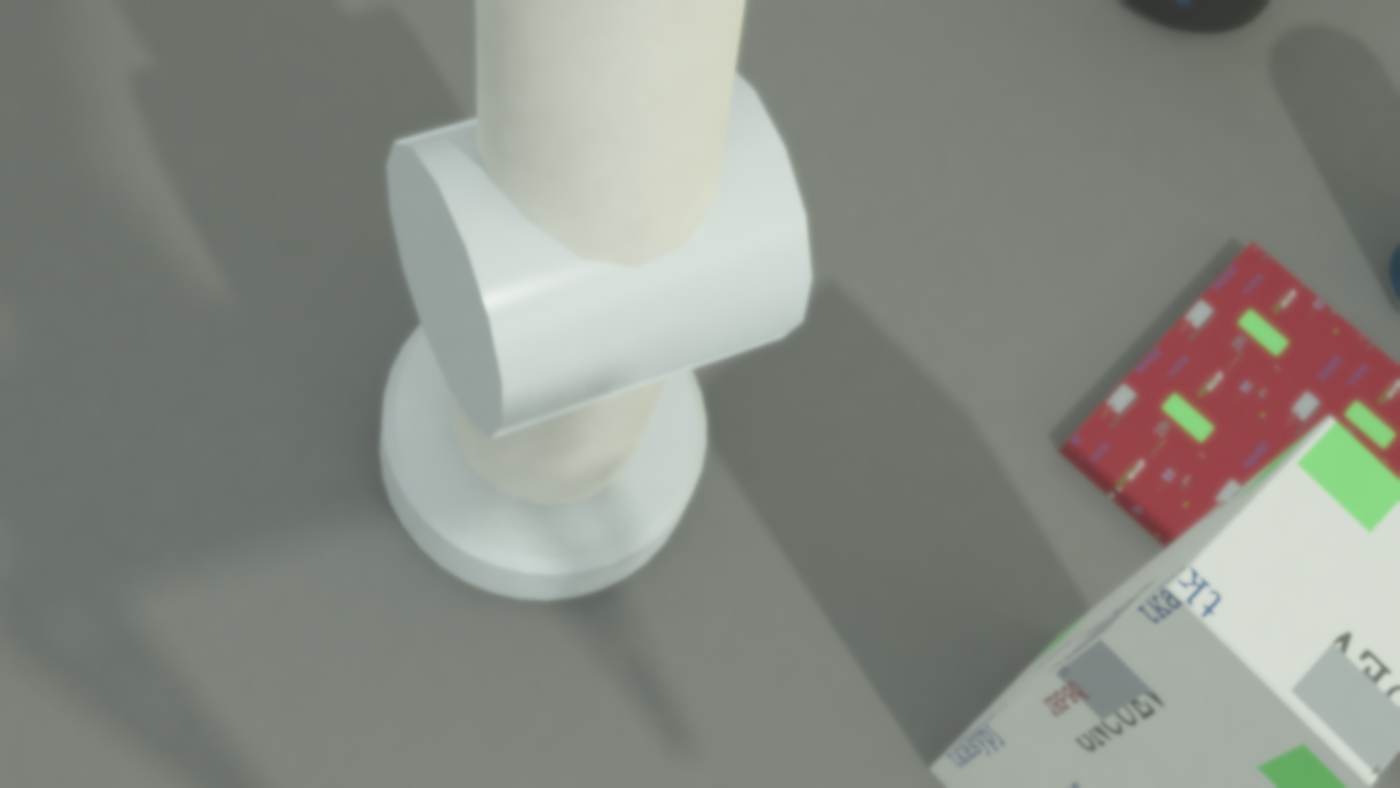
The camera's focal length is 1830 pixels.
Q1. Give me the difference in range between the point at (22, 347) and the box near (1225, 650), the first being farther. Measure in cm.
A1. 18.3 cm

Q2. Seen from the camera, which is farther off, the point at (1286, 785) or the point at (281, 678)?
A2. the point at (281, 678)

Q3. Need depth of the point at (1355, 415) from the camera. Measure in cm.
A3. 71.2 cm

